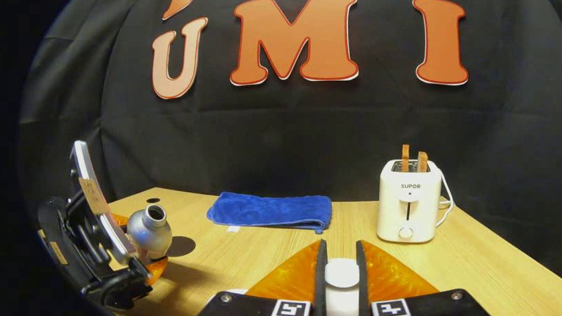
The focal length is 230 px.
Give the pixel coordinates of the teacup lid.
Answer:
(341, 273)

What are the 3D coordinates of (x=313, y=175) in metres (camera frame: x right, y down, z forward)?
(0.090, 0.055, 0.608)

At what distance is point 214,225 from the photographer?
541mm

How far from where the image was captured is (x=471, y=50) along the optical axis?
344mm

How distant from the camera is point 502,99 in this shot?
343 millimetres

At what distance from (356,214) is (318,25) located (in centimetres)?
58.1

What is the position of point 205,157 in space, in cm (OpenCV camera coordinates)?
(-25.4, 0.0, 70.0)

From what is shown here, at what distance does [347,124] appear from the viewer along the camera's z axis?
0.54 metres

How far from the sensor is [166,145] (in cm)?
74.1

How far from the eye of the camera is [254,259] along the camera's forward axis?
1.253ft

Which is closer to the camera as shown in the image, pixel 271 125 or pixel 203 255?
pixel 203 255

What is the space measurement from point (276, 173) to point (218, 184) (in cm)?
22.0

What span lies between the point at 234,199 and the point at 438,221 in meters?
0.55

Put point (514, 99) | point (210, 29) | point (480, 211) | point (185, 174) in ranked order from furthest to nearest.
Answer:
point (185, 174) > point (210, 29) > point (480, 211) > point (514, 99)

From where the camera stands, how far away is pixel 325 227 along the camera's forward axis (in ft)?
1.57

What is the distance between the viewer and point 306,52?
51.3cm

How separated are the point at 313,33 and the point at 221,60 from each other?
285 millimetres
